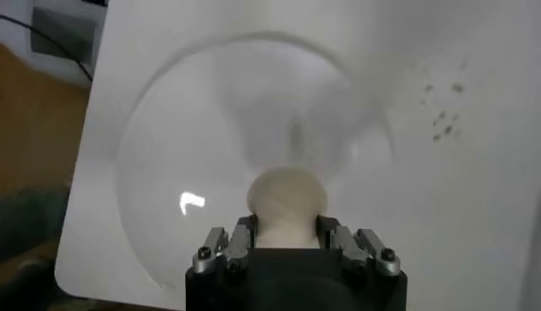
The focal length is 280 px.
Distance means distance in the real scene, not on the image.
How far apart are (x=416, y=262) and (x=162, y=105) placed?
374 millimetres

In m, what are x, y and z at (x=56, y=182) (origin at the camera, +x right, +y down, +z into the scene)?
(-0.815, 0.095, 1.027)

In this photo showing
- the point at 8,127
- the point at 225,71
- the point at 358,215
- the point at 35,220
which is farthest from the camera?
the point at 8,127

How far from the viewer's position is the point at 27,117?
1.005 m

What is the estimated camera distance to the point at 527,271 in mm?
383

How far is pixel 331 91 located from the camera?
32.8 centimetres

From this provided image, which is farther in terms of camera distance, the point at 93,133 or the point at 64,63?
the point at 64,63

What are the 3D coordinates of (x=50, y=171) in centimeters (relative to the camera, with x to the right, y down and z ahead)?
(-83.3, 5.4, 102.3)

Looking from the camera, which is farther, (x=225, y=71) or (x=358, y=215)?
(x=358, y=215)

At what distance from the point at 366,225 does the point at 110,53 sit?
1.208 ft

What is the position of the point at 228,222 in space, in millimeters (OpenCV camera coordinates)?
(-54, 79, 334)

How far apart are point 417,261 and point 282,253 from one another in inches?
11.43

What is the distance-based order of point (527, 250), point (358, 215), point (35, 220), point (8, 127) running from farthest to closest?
point (8, 127) > point (35, 220) > point (527, 250) > point (358, 215)

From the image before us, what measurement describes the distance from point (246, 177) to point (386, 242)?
0.203 metres

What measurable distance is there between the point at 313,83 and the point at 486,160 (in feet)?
0.857

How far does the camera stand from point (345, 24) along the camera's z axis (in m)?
0.344

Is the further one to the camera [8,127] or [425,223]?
[8,127]

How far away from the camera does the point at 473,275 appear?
1.232 ft

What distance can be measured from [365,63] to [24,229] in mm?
938

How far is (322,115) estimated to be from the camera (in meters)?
0.335

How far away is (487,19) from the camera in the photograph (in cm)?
36.3

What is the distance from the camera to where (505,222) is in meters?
0.377

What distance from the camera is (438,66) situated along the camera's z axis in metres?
0.358
